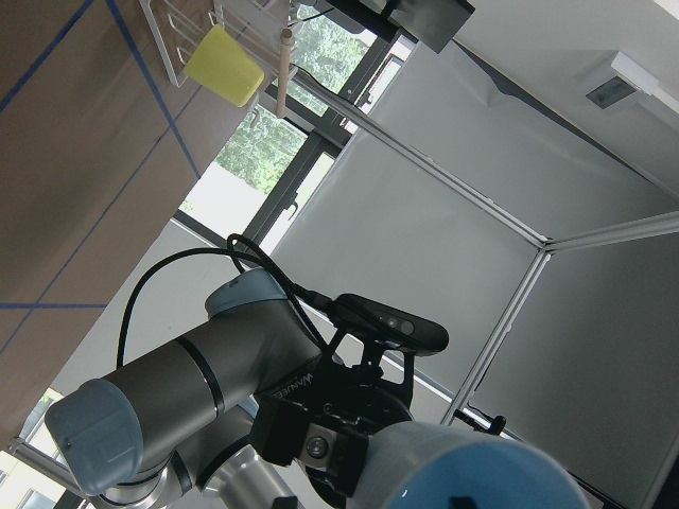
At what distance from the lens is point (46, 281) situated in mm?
818

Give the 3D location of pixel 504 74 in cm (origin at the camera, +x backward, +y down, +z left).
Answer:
(-291.0, -107.9, -97.0)

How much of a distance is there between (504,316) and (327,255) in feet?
4.500

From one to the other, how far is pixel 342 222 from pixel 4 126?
2.172 m

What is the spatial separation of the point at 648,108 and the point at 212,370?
276.9cm

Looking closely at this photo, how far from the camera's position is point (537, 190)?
2.856m

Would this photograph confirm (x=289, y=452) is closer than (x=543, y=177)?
Yes

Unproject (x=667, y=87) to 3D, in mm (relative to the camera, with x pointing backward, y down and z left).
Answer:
(-2303, -799, -1540)

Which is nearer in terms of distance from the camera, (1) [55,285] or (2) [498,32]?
(1) [55,285]

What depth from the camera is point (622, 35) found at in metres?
2.198

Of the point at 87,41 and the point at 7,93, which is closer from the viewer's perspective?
the point at 7,93

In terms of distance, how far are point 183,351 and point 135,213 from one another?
2.251 feet

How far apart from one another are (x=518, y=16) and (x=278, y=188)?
151.4 centimetres

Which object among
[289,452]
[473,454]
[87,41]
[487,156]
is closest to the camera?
[473,454]

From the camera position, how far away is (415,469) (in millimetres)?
199

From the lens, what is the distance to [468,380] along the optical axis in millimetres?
1337

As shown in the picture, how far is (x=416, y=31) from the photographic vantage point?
1.216 metres

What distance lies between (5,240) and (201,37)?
422 mm

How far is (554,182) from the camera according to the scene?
2.873m

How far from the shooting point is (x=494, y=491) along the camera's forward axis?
211 mm

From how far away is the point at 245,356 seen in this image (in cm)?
42.9

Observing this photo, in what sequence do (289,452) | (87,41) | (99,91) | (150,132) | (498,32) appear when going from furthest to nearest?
(498,32)
(150,132)
(99,91)
(87,41)
(289,452)

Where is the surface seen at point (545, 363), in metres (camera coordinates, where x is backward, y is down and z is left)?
(-2.715, 0.583, -1.132)
